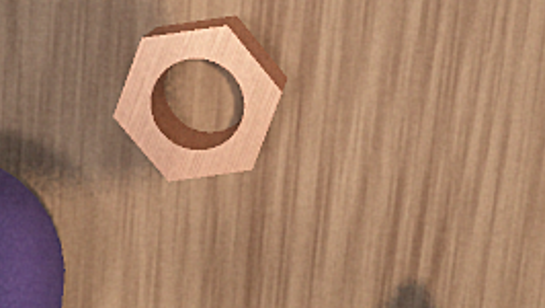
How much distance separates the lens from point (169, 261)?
0.898ft

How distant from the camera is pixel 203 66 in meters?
0.26

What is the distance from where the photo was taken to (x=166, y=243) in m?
0.27

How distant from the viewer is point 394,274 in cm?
27.0

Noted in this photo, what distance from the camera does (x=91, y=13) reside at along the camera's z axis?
0.854 ft

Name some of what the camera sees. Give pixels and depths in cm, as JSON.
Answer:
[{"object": "nut", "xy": [169, 130], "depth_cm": 25.4}]
